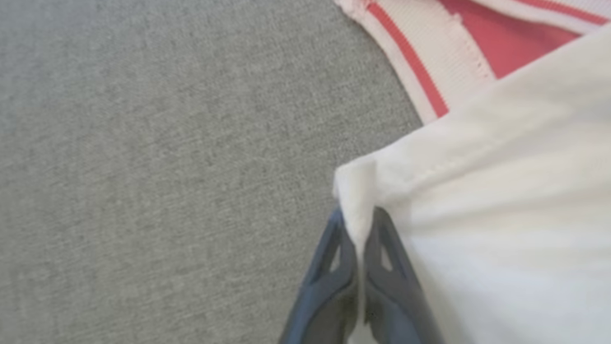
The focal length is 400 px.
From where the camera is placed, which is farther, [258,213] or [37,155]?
[37,155]

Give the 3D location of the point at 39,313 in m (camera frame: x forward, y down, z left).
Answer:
(0.123, 0.041, 0.076)

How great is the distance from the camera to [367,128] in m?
0.104

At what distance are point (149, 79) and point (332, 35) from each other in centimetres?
5.6

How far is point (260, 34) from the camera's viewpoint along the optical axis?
0.119 metres

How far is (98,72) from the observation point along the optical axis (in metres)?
0.134

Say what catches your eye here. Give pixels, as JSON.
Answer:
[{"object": "white sleeve", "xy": [572, 239]}]

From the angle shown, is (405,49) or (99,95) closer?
(405,49)

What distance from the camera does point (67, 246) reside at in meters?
0.124

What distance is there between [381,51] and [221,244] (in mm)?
67

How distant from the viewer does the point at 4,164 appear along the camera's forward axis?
0.137 m

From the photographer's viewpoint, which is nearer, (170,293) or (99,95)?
(170,293)

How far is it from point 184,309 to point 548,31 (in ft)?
0.397

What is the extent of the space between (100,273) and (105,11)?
0.272 feet

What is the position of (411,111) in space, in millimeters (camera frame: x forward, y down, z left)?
(102, -16, -27)

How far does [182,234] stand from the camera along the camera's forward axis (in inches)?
4.46

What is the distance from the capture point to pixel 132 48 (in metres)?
0.132

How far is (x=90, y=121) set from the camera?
0.130 m
